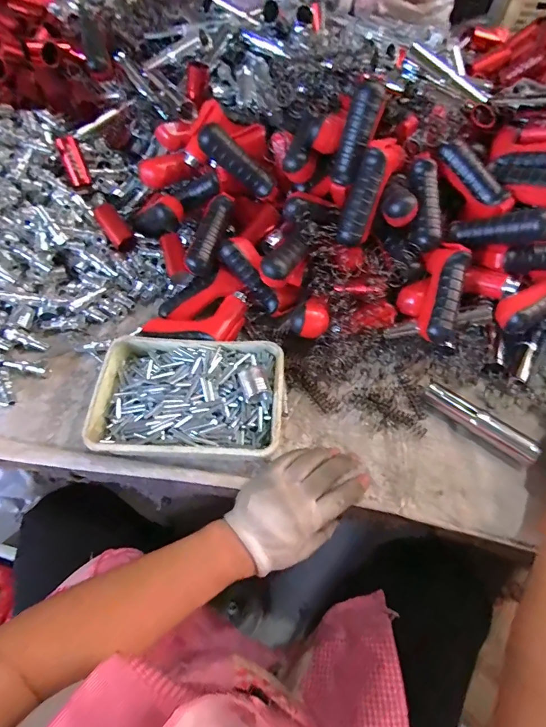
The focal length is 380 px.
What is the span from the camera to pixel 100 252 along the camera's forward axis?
0.53 m

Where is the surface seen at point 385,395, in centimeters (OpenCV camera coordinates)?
(13.4, 3.8, 45.3)

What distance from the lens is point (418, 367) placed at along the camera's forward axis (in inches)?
18.81

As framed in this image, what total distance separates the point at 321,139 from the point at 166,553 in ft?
1.58

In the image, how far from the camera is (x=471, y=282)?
1.568 feet

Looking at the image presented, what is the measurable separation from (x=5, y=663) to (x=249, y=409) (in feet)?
0.91

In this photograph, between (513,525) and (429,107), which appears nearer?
(513,525)

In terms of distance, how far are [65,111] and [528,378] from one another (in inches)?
30.27

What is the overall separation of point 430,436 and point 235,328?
261mm

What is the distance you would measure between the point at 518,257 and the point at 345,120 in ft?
0.84

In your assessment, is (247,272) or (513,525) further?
(247,272)

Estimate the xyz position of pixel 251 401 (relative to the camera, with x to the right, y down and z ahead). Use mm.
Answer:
(-24, 42, 417)

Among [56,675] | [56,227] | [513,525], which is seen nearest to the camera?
[56,675]

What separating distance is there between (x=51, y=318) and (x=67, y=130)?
295 mm

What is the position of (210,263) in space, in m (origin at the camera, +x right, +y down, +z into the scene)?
(-0.078, -0.126, 0.480)

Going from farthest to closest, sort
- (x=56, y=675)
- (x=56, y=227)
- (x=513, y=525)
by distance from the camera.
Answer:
(x=56, y=227) > (x=513, y=525) > (x=56, y=675)

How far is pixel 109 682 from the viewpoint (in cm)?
25.1

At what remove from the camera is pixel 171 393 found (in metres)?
0.41

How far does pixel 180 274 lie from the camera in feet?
1.62

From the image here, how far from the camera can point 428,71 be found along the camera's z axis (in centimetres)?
51.5

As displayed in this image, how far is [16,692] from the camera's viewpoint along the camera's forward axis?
268 mm

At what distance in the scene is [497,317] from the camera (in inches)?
17.21

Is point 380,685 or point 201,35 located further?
point 201,35
